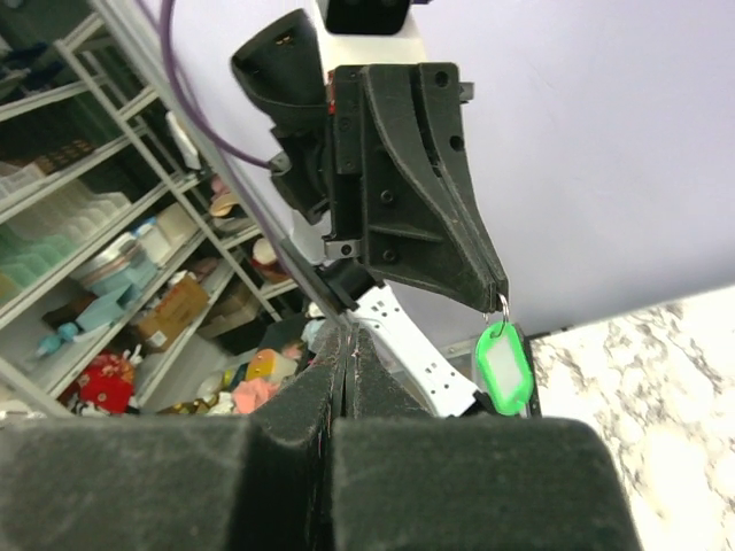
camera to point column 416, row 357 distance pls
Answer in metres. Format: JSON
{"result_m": 0.6}
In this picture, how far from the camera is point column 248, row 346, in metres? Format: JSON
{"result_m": 3.1}
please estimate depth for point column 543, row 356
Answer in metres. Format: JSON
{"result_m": 0.8}
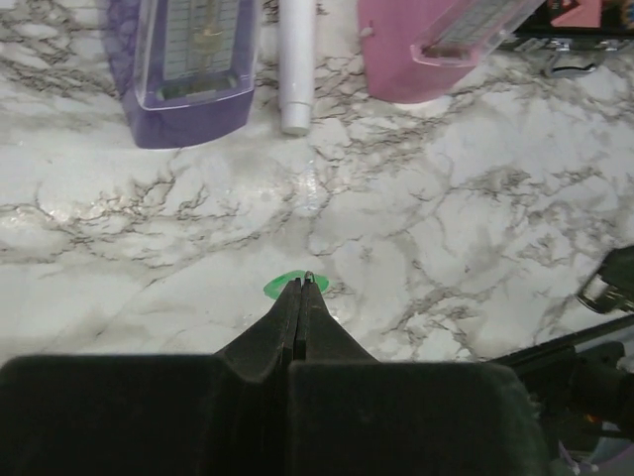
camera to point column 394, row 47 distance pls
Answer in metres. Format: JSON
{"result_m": 0.3}
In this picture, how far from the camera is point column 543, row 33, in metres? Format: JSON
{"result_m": 0.4}
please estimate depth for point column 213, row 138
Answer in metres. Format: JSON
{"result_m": 0.3}
